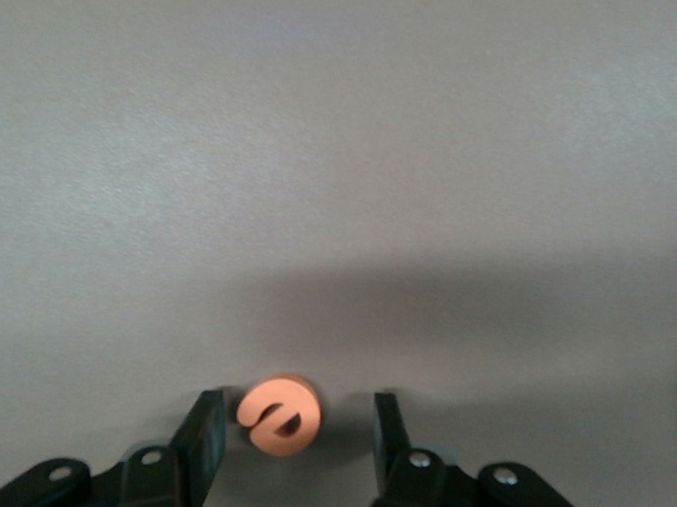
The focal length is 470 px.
(1) Not the pixel distance, the real one: how far is the surface at <333, 245> from the surface at <68, 44>, in millimeters? Number only.
Solution: 114
(2) Camera-to-surface at <68, 44> range, in millimeters? Number only.
Solution: 157
(3) distance from camera to the surface at <12, 456>, in millimeters? Number only.
Solution: 160
(4) What's the depth of the surface at <345, 204> in this frame, in millimeters? Number only.
Solution: 160
(5) Camera-to-surface at <652, 462> range, in millimeters? Number only.
Solution: 165
